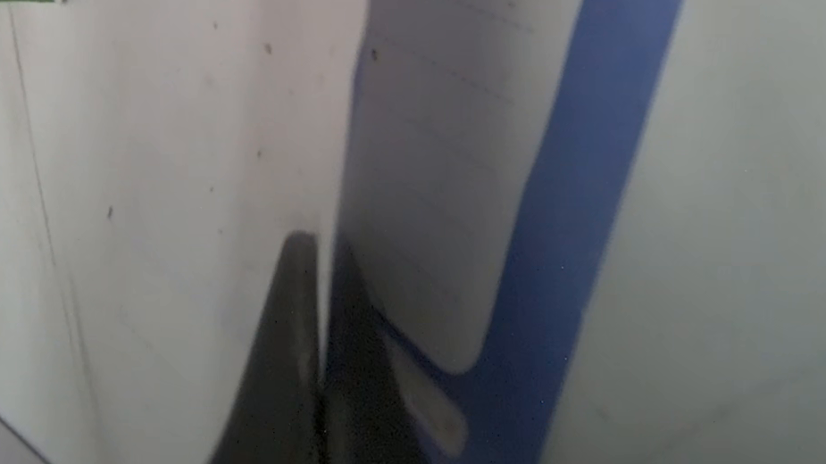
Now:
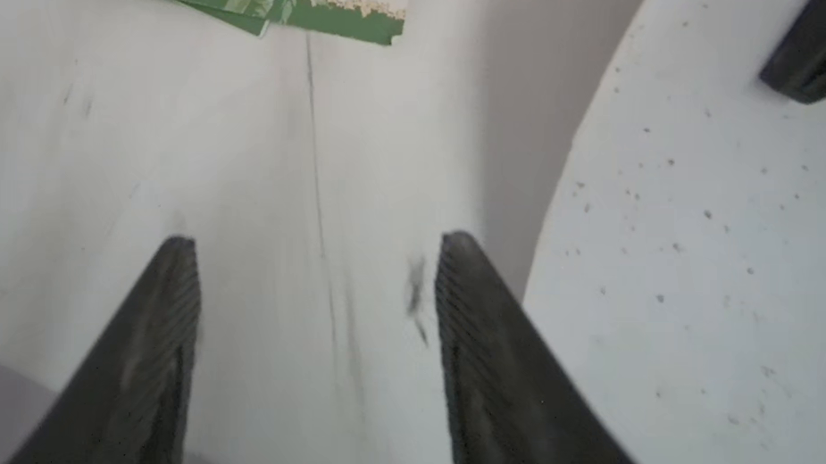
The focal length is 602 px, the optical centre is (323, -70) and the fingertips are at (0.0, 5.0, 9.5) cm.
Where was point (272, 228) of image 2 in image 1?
[17, 229]
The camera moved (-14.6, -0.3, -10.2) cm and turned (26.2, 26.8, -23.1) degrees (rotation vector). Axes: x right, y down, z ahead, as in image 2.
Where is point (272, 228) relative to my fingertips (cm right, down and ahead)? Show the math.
Same point in image 1: (17, 229)
Lens distortion: small
Without the rotation = (17, 229) rotated by (-26.2, -26.8, 23.1) degrees = (-1370, 724)
Parallax in x = -1370 − 272 = -1642 px
Pixels from centre = -1370 − 323 = -1693 px
Depth = (focal length × move right − pixels from centre × move ahead) / parallax = (602 × (-14.6) − (-1693) × (-10.2)) / (-1642) = (-8789.2 − 17268.6) / (-1642) = -26057.8 / (-1642) = 15.9 cm
Right of the camera ≈ -1.3 cm
Down from the camera ≈ 7.4 cm
From the fingertips = (right, down, depth) − fingertips = (-1.3, 7.4, 15.9) − (0.0, 5.0, 9.5) = (-1.3, 2.4, 6.4) cm
Would closing now pinch that exact spot? no
